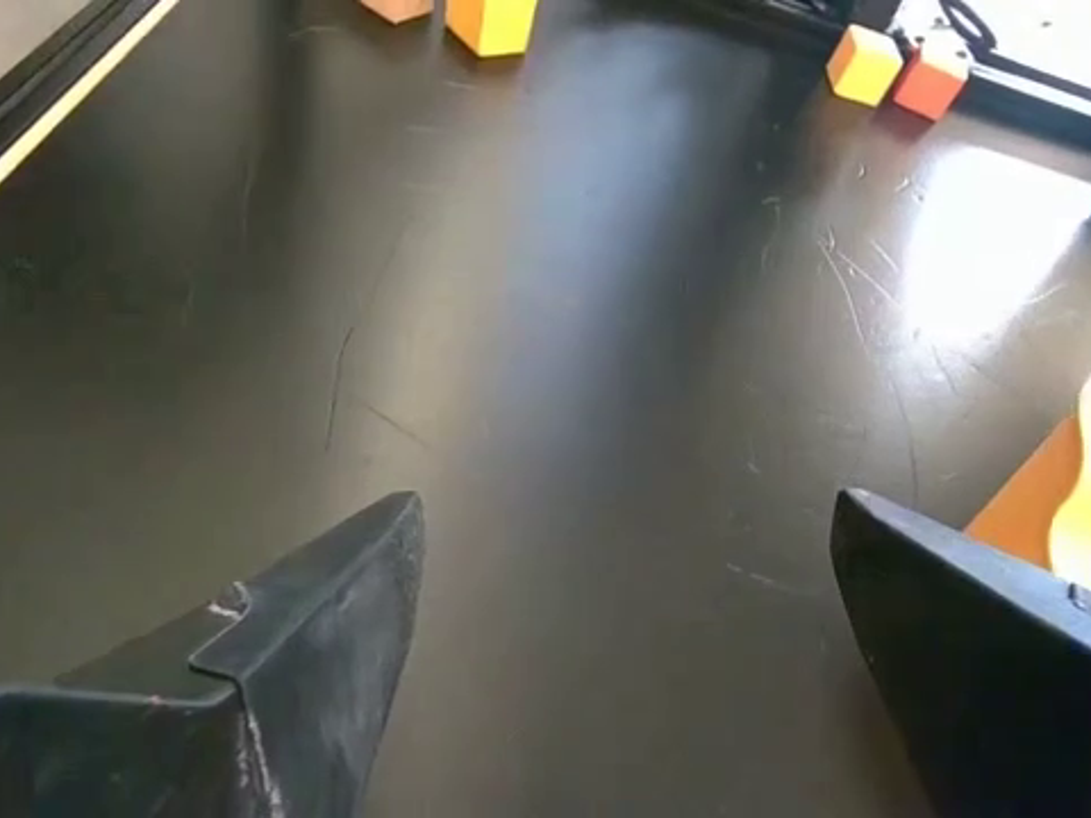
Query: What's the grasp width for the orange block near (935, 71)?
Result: Around 3.8 cm across.
